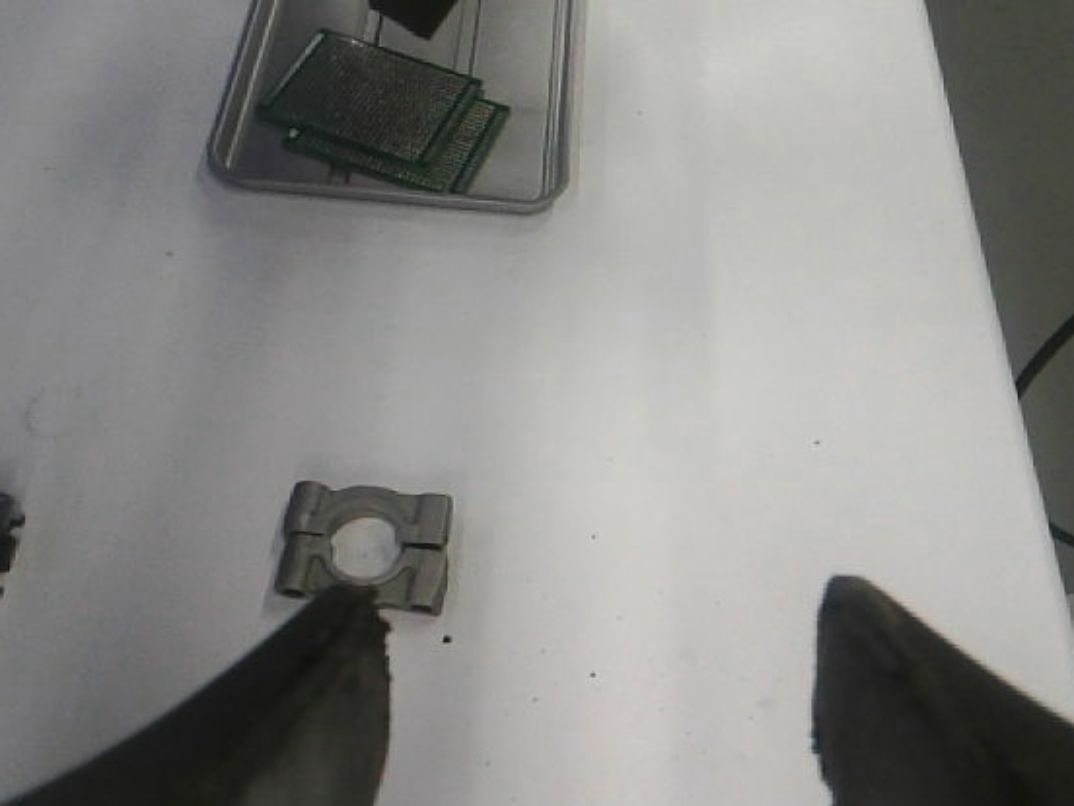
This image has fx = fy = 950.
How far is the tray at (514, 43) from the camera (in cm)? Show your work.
Actual size ≈ 14.9 cm
Opposite edges: (225, 88), (571, 108)
Size in the image = sqrt((571 - 225)^2 + (108 - 88)^2) = 347 px
Distance = focal length * actual size / size in the image = 950 * 14.9 / 347 = 40.8 cm
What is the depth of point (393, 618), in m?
0.312
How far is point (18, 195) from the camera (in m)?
0.384
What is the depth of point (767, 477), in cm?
34.9
